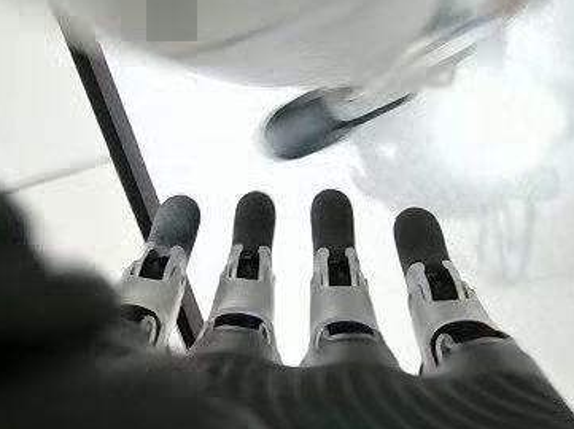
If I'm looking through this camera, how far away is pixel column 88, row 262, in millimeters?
The distance from the camera to pixel column 88, row 262 is 580 mm.

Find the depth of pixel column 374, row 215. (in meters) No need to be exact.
Pixel column 374, row 215 lies at roughly 0.66 m from the camera.

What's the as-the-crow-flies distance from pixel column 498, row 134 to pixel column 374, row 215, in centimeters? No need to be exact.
In the real scene, pixel column 498, row 134 and pixel column 374, row 215 are separated by 17 cm, point to point.

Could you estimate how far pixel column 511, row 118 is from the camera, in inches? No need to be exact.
In camera coordinates, pixel column 511, row 118 has a depth of 24 in.

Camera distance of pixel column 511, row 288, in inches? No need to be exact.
The estimated depth of pixel column 511, row 288 from the camera is 26 in.

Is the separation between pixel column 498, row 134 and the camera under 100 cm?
Yes.

